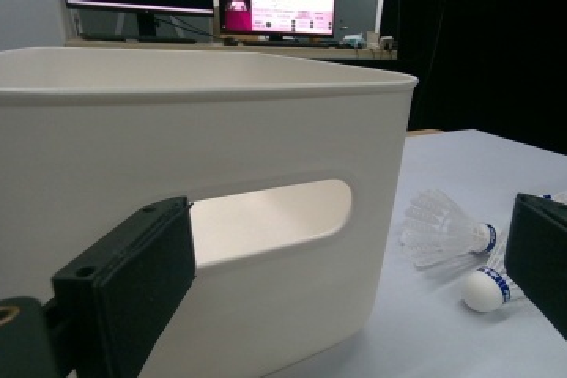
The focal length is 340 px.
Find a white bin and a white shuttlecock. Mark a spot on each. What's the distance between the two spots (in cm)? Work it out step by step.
White bin: at (120, 129), depth: about 9.6 cm
White shuttlecock: at (451, 241), depth: about 27.9 cm
Difference in the image plane: about 17.7 cm
Depth difference = 27.9 - 9.6 = 18.3 cm
Straight-line distance = sqrt(difference in the image plane^2 + depth difference^2) = sqrt(17.7^2 + 18.3^2) = 25.5 cm
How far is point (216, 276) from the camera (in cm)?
13.1
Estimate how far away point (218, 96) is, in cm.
10.5
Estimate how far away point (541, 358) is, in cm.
19.7
